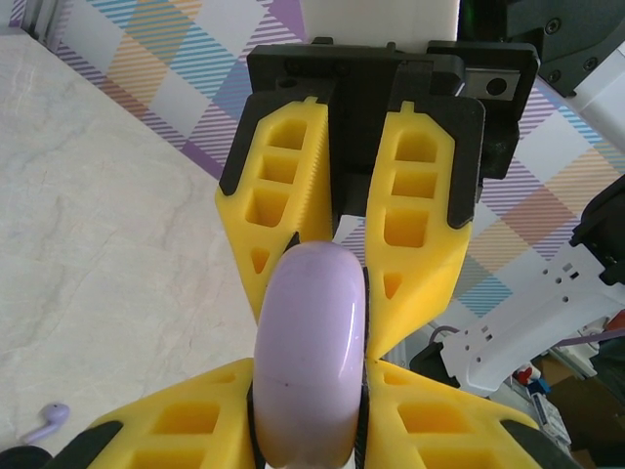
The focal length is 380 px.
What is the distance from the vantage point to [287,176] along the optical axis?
0.108 meters

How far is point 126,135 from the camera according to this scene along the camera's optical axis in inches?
22.94

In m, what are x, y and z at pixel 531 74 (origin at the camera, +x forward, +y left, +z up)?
(0.120, -0.071, 0.051)

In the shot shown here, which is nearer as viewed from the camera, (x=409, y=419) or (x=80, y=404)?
(x=409, y=419)

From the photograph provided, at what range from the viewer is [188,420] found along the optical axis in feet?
0.220

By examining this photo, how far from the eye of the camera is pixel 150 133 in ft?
2.052

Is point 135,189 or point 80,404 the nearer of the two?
point 80,404

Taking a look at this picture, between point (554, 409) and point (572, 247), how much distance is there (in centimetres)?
73.2

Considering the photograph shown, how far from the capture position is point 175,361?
1.287 feet

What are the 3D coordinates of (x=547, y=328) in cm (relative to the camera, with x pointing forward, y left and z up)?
(36.5, -23.1, -8.9)

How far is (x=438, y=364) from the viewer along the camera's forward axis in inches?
18.68

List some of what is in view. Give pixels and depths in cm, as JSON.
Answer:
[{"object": "case", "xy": [311, 352], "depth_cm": 6.3}, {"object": "lilac earbud", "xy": [49, 418], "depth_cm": 29.3}]

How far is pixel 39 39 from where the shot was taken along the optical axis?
25.22 inches

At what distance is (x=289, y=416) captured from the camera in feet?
0.206

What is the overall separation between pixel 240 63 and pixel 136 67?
191 mm

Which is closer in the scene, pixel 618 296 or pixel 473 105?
pixel 473 105

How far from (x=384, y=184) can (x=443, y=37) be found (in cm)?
6.3
